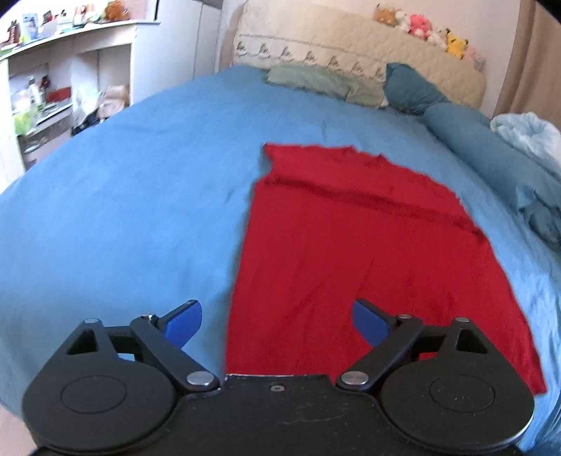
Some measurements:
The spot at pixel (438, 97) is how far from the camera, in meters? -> about 1.236 meters
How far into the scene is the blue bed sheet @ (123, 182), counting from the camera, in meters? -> about 0.341 meters
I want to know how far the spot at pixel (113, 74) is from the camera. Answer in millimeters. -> about 767 millimeters
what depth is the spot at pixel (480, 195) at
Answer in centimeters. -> about 59.2 centimeters
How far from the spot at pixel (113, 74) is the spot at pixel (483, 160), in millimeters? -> about 1495 millimeters
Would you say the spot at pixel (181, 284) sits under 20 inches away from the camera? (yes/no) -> yes
